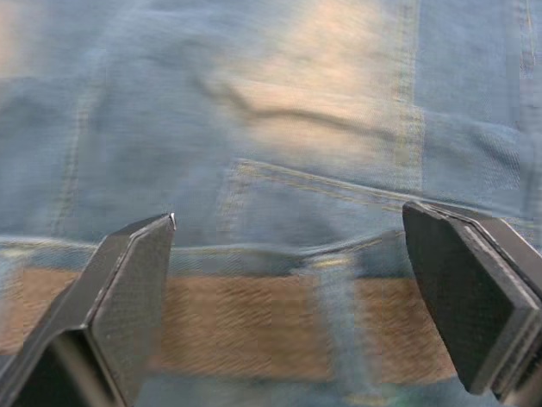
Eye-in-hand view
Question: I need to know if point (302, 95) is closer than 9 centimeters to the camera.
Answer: No.

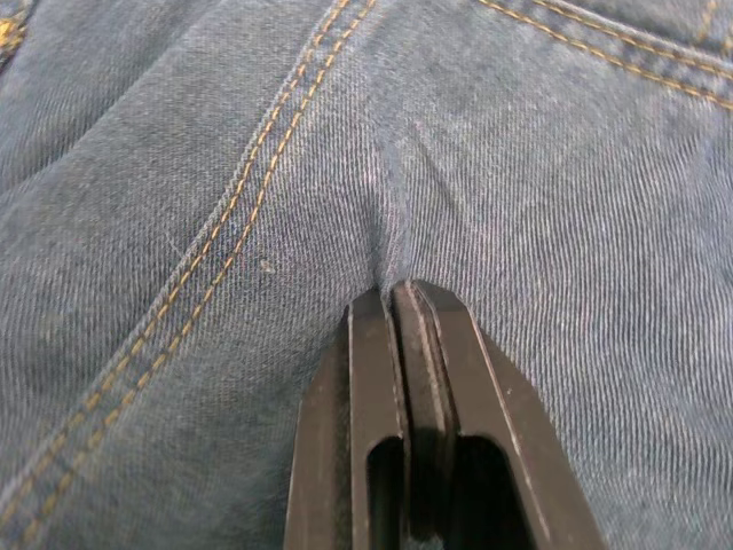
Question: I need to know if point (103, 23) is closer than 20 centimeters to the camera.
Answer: Yes.

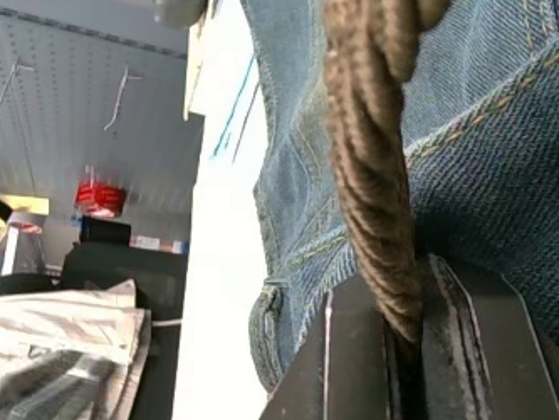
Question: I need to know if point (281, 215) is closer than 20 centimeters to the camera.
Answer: No.

